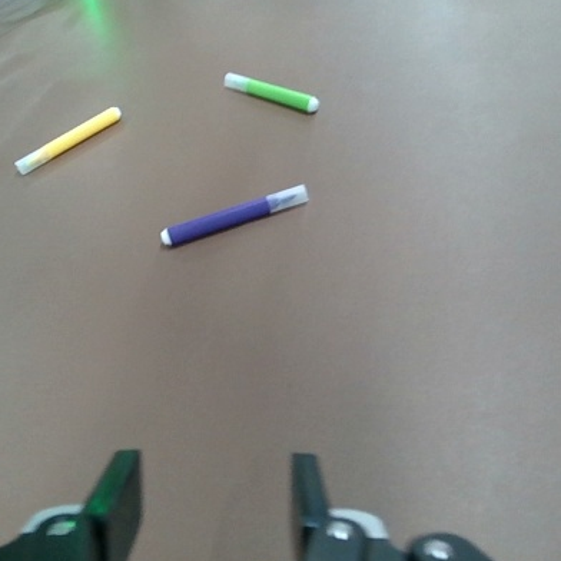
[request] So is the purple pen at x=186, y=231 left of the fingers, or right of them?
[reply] Left
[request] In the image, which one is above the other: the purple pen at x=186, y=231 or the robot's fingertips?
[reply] The purple pen at x=186, y=231
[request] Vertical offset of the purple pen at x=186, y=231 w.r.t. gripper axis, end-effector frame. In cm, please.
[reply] Up: 7 centimeters
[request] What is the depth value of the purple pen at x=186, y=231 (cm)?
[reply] 48 centimeters
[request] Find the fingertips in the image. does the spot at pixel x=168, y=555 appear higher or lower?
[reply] Lower
